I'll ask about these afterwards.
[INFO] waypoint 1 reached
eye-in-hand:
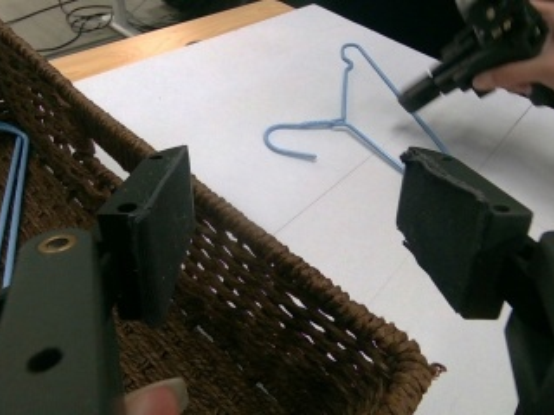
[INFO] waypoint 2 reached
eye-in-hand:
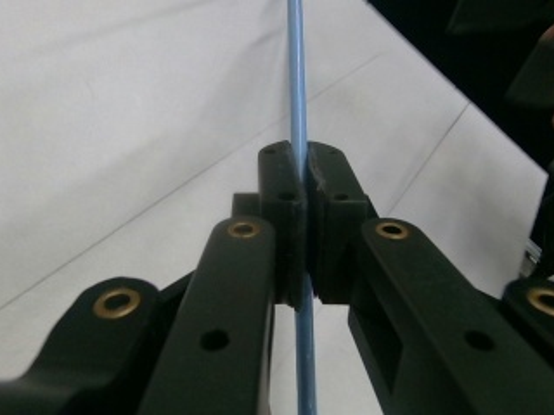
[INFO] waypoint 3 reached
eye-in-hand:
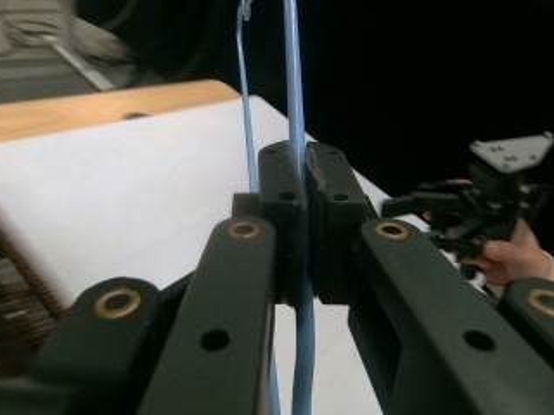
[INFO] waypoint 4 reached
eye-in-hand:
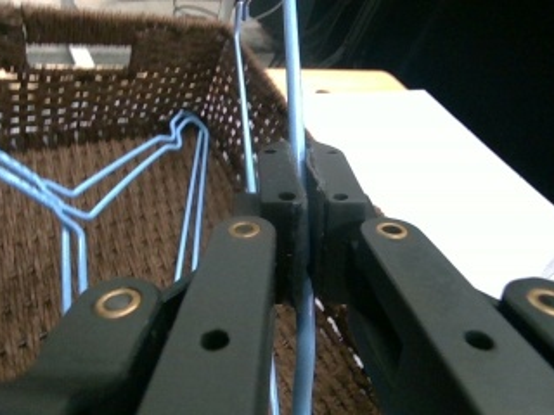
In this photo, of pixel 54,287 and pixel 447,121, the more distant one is pixel 447,121.
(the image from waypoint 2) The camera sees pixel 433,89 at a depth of 36 cm.
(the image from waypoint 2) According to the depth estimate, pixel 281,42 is 28 cm from the camera.
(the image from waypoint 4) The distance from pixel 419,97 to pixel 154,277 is 65 cm.
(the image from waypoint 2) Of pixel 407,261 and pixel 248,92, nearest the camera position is pixel 407,261.
